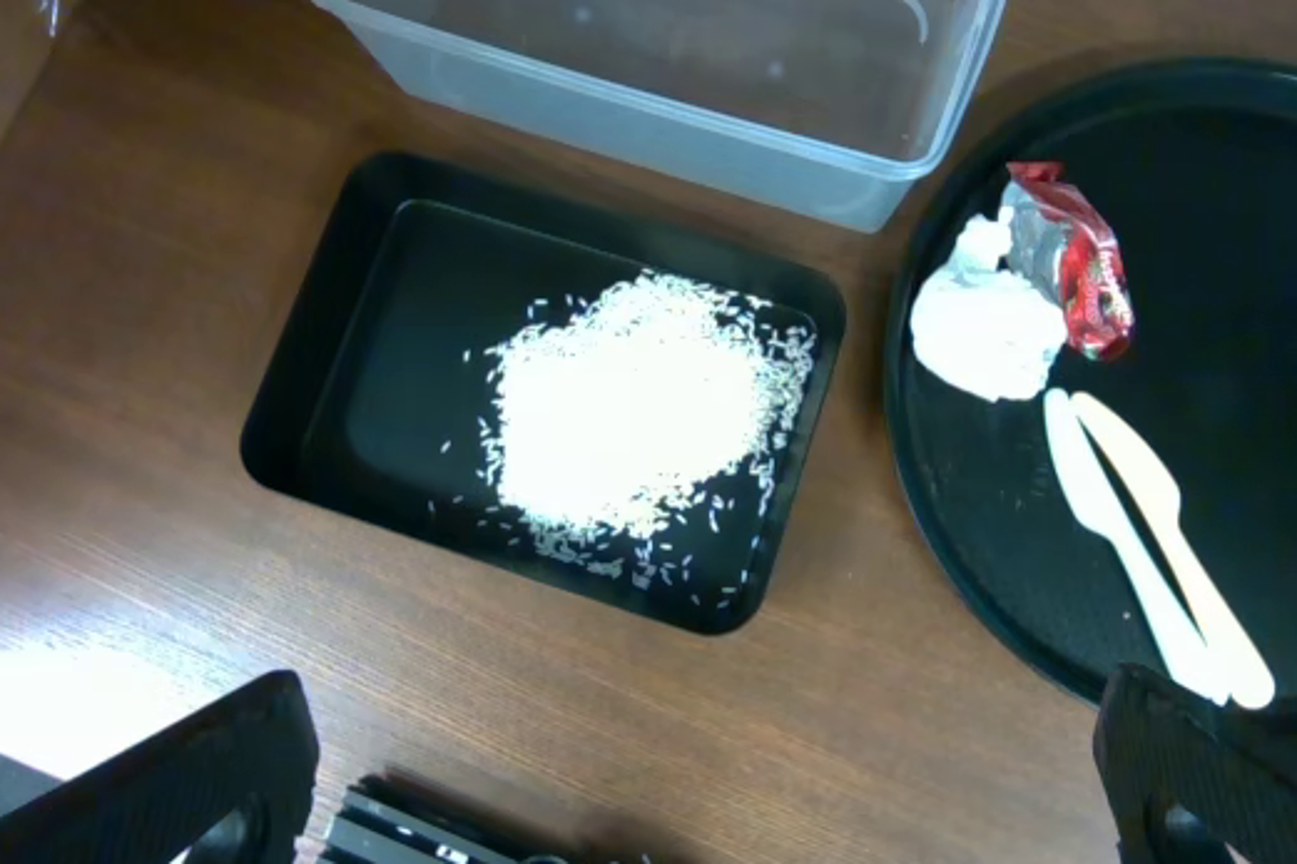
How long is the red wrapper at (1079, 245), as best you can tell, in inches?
4.0 inches
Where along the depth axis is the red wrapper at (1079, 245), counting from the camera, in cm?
39.6 centimeters
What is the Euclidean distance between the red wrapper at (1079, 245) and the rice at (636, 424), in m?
0.240 meters
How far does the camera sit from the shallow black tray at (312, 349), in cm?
42.5 centimeters
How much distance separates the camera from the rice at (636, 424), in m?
0.430 meters
